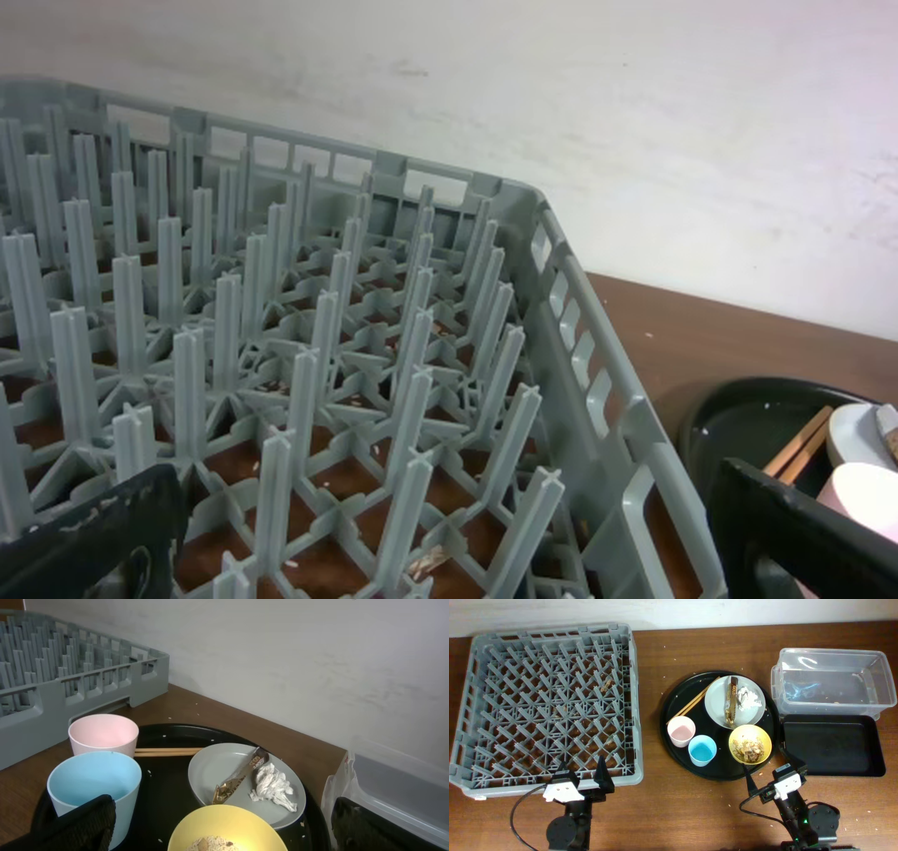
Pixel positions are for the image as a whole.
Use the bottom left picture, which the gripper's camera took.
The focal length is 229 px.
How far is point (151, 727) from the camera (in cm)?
43.5
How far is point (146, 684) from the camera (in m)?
0.548
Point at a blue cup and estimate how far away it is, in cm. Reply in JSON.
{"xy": [95, 784], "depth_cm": 24.4}
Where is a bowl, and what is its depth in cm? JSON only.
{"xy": [224, 826], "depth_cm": 26.2}
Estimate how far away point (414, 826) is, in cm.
36.2
